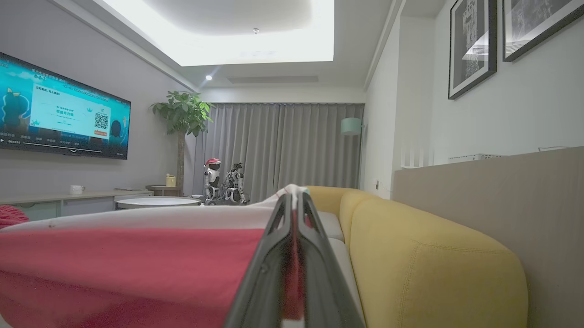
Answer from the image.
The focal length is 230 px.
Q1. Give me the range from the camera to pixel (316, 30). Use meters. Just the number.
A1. 2.495

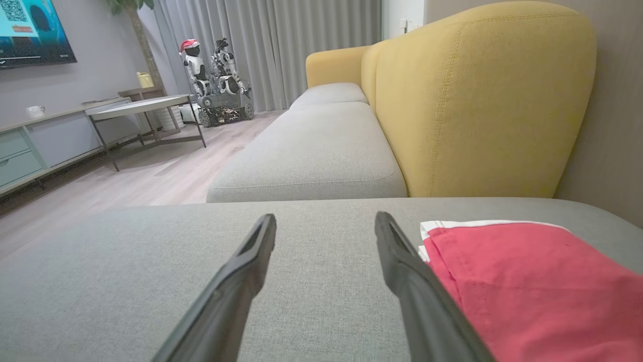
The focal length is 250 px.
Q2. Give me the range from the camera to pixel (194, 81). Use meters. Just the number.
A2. 3.277

